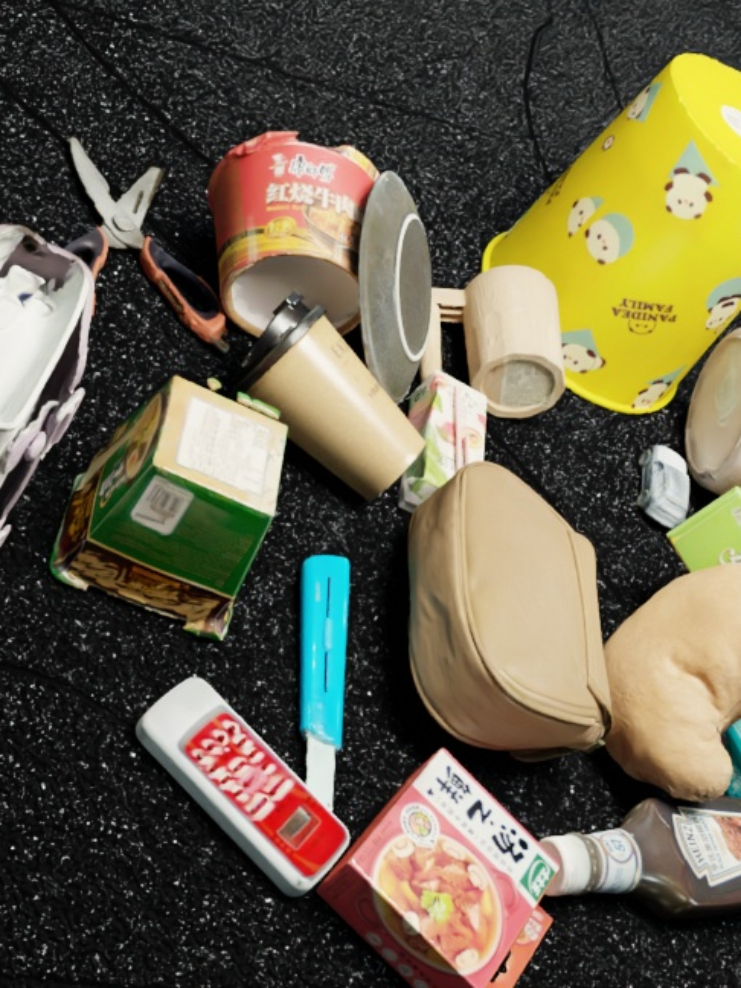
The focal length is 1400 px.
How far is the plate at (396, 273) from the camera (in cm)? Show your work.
Edges: (387, 170), (396, 403)
True size ≈ 17.9 cm
Size in pixels = √((396 - 387)² + (403 - 170)²) = 233 px
Depth = focal length × true size / size in pixels = 1400 × 17.9 / 233 = 107.6 cm
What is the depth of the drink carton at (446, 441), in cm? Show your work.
Edges: (434, 372), (418, 505)
True size ≈ 10.3 cm
Size in pixels = √((434 - 418)² + (505 - 372)²) = 134 px
Depth = focal length × true size / size in pixels = 1400 × 10.3 / 134 = 107.6 cm
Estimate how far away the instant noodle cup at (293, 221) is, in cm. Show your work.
Edges: (257, 136), (257, 336)
True size ≈ 15.2 cm
Size in pixels = 336 - 136 = 200 px
Depth = focal length × true size / size in pixels = 1400 × 15.2 / 200 = 106.4 cm
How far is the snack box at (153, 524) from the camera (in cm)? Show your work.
Edges: (212, 389), (128, 601)
True size ≈ 13.8 cm
Size in pixels = √((212 - 128)² + (601 - 389)²) = 228 px
Depth = focal length × true size / size in pixels = 1400 × 13.8 / 228 = 84.7 cm
